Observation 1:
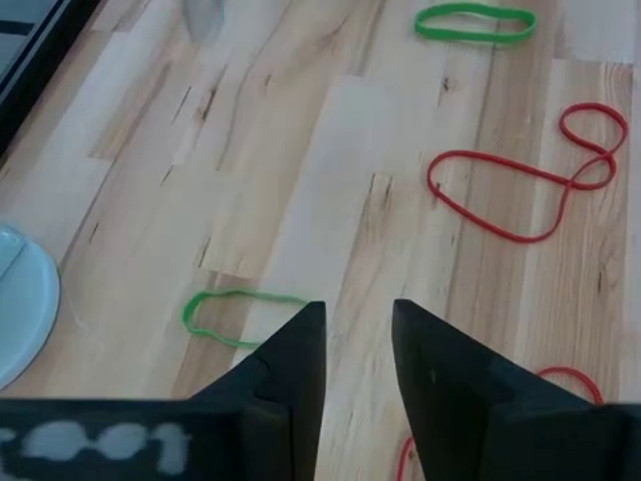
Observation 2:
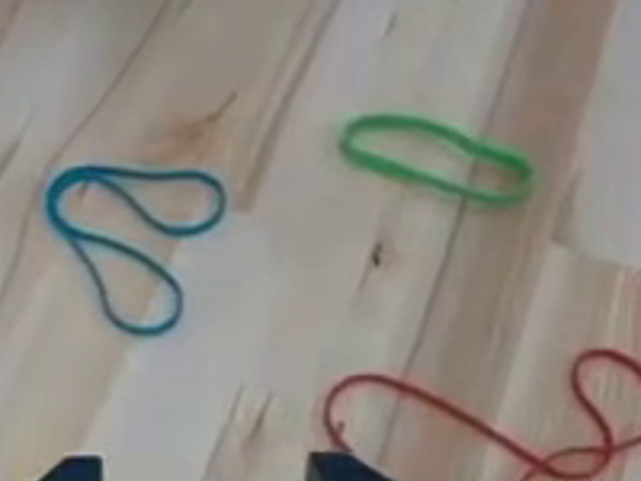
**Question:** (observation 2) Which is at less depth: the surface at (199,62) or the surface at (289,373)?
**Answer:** The surface at (289,373).

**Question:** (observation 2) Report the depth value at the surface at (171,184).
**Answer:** Approx. 42.0 centimeters.

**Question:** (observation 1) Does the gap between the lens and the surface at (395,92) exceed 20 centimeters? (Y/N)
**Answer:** Y.

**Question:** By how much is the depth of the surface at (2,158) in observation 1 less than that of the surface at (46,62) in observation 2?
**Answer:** 13.2 centimeters.

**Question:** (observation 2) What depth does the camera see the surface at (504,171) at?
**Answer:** Approx. 43.7 centimeters.

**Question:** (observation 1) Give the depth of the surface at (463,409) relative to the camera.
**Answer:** Approx. 6.5 centimeters.

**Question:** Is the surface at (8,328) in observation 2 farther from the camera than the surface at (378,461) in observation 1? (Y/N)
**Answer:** Y.

